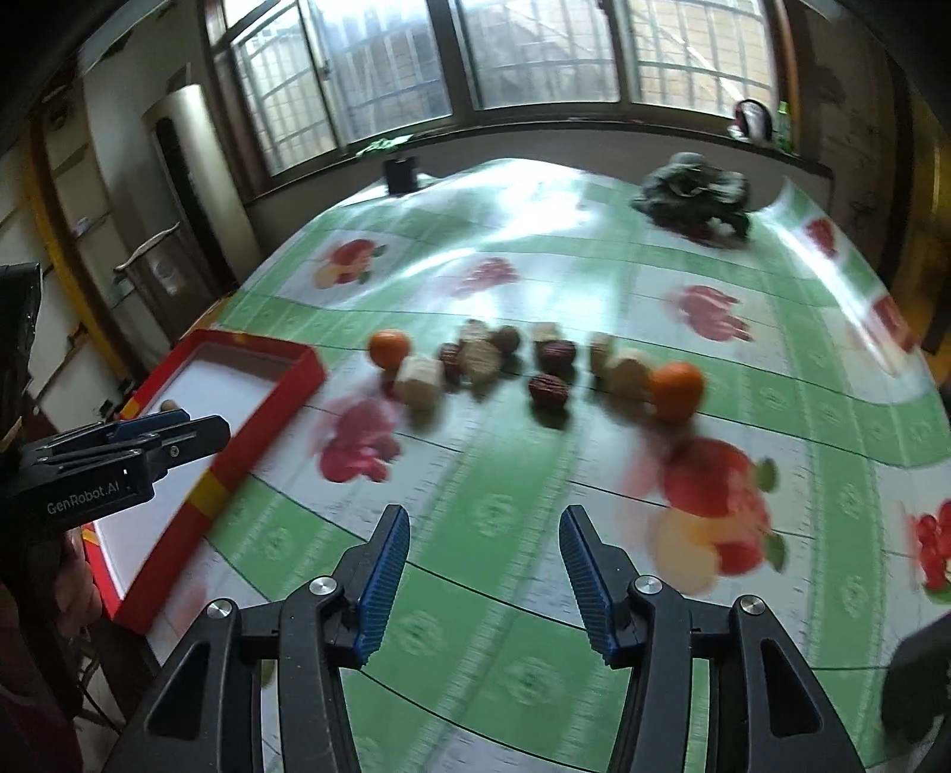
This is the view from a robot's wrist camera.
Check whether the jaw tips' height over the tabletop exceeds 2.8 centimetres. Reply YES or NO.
YES.
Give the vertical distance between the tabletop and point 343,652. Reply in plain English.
Its height is 9.0 centimetres.
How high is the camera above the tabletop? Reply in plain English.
The camera is at 16.0 centimetres.
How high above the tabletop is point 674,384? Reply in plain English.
Its height is 2.7 centimetres.
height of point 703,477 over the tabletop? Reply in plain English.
Its height is 0.0 centimetres.
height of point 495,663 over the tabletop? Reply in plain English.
It's 0.0 centimetres up.
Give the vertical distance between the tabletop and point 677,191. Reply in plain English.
It's 5.0 centimetres up.
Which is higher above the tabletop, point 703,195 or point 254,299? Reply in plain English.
It's point 703,195.
